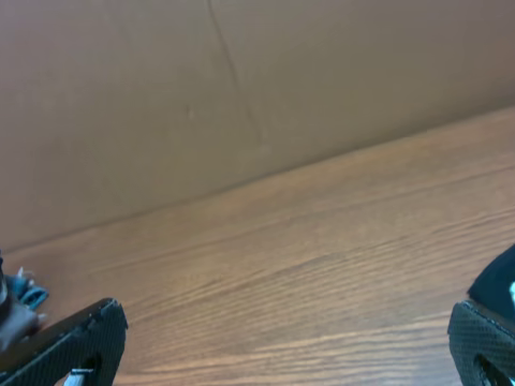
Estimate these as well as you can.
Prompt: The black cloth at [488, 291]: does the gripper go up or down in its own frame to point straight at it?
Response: down

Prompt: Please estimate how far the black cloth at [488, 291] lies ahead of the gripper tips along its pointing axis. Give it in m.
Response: ~0.191 m

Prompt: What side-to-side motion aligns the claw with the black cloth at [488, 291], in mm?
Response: right: 192 mm

